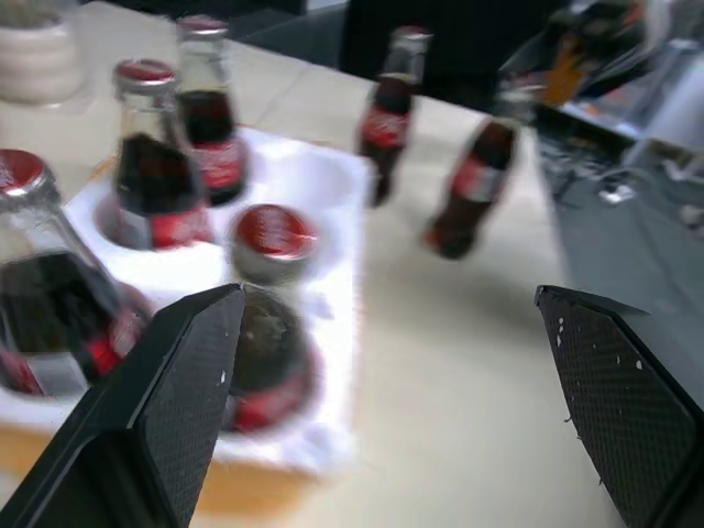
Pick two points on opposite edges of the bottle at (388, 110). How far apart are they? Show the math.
Actual size ≈ 13.0 cm
Edge pixels: (375, 169), (409, 27)
Size in the image = sqrt((409 - 375)^2 + (169 - 27)^2) = 146 px
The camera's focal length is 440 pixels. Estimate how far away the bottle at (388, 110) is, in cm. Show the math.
Depth = focal length * actual size / size in the image = 440 * 13.0 / 146 = 39.2 cm
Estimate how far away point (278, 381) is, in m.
0.181
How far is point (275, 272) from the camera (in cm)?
15.0
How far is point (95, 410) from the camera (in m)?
0.058
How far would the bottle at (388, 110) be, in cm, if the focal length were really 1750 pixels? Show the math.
Depth = focal length * actual size / size in the image = 1750 * 13.0 / 146 = 155.8 cm
